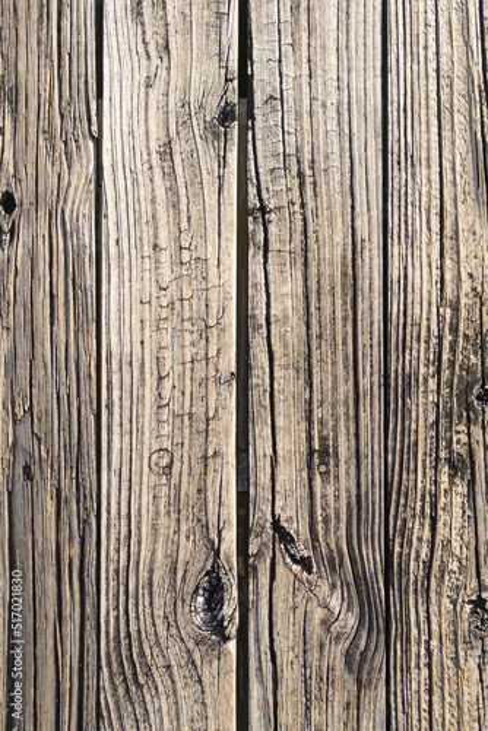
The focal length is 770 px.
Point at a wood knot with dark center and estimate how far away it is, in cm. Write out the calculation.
Pixel: (215, 603)
Opposite edges: (214, 556), (219, 639)
Size in pixels = sqrt((219 - 214)**2 + (639 - 556)**2) = 83 px
Real size ~ 8.8 cm
Distance = focal length * real size / size in pixels = 770 * 8.8 / 83 = 81.6 cm
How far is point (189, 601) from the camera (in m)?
0.809
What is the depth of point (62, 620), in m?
0.821
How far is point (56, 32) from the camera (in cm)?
82.7
